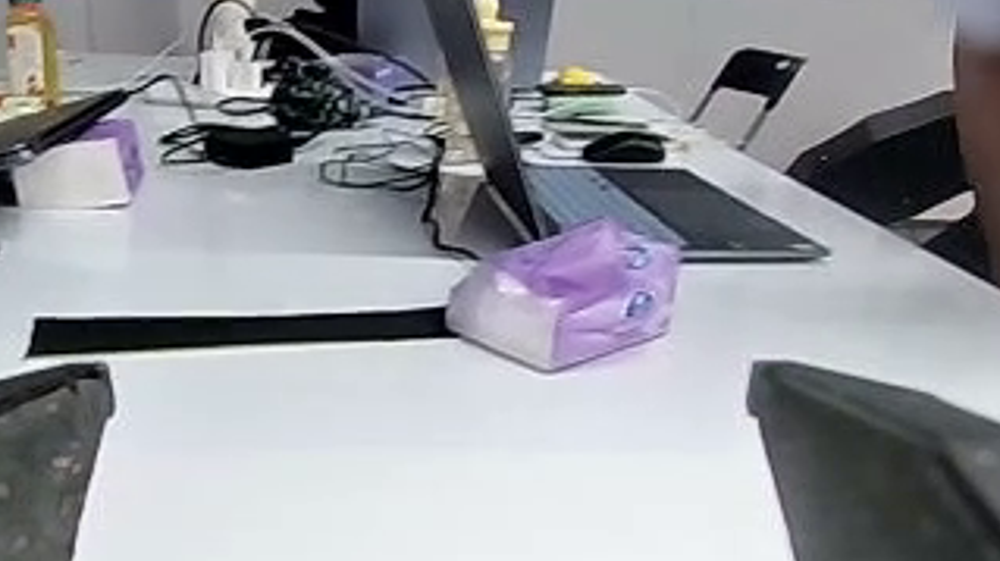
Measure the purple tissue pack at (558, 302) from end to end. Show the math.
Physical size ~ 14.2 cm
Opposite edges: (463, 335), (677, 263)
Apparent size = sqrt((677 - 463)**2 + (335 - 263)**2) = 226 px
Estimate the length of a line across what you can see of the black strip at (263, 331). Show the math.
Physical size ~ 25.2 cm
Opposite edges: (32, 338), (446, 327)
Apparent size = sqrt((446 - 32)**2 + (338 - 327)**2) = 414 px
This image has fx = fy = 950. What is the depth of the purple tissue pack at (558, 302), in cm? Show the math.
Depth = focal length * physical size / apparent size = 950 * 14.2 / 226 = 59.7 cm
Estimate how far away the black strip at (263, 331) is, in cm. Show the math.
Depth = focal length * physical size / apparent size = 950 * 25.2 / 414 = 57.8 cm
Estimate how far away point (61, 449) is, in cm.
9.1
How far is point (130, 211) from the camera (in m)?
0.86
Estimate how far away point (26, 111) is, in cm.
106.7
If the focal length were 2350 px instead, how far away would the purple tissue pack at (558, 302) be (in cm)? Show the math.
Depth = focal length * physical size / apparent size = 2350 * 14.2 / 226 = 147.7 cm
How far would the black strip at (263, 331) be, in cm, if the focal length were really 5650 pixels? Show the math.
Depth = focal length * physical size / apparent size = 5650 * 25.2 / 414 = 343.9 cm
